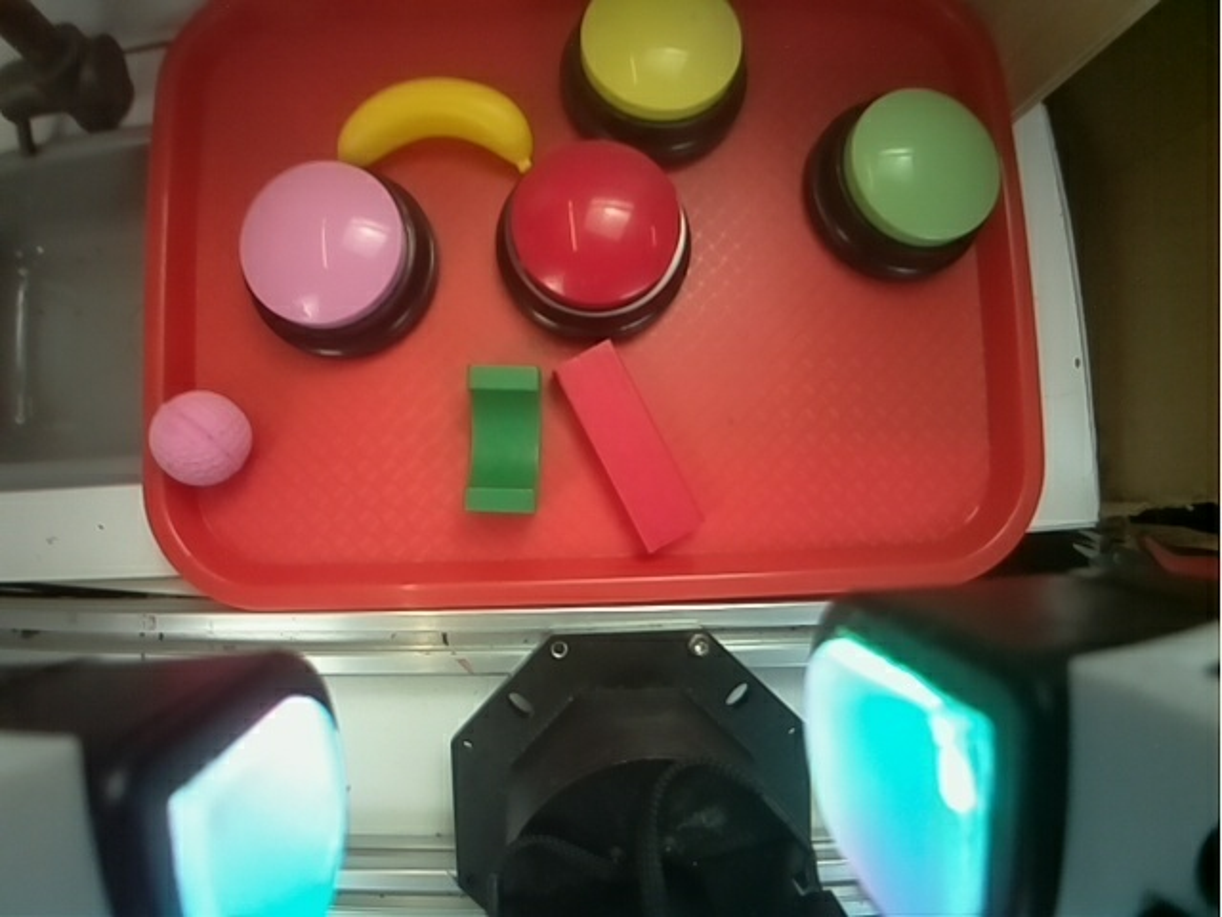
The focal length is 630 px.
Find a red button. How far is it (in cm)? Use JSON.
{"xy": [594, 222], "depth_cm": 25.4}
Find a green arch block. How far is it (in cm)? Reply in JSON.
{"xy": [505, 436], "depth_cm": 27.1}
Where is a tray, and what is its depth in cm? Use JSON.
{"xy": [860, 495], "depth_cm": 29.0}
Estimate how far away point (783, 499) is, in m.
0.288
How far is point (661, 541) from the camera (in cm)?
27.2
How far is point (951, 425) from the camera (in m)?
0.294
